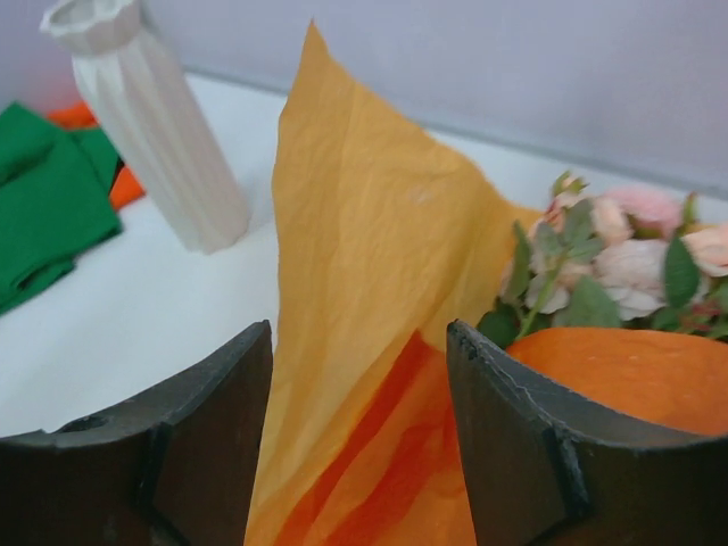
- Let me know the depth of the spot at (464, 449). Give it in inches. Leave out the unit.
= 4.9
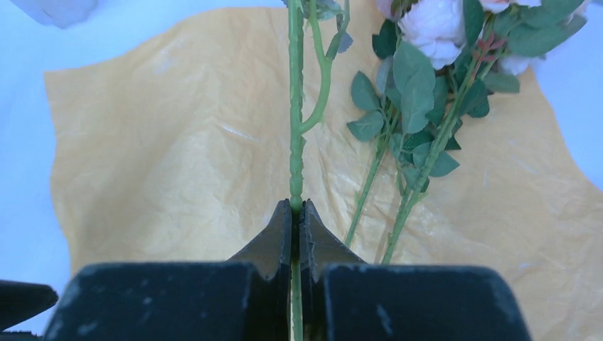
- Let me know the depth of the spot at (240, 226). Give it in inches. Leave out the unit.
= 11.6
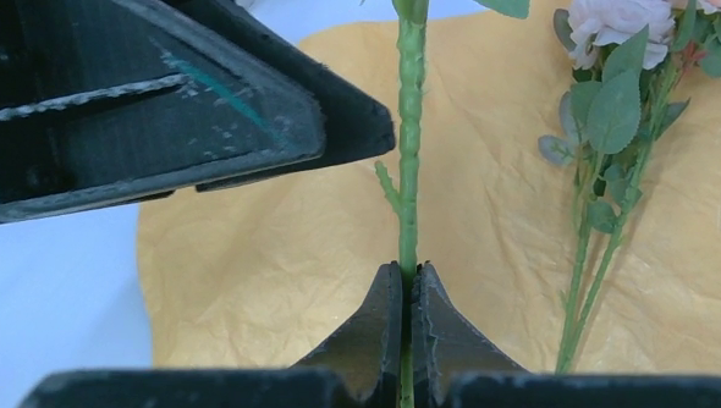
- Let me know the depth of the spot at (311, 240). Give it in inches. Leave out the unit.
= 15.3
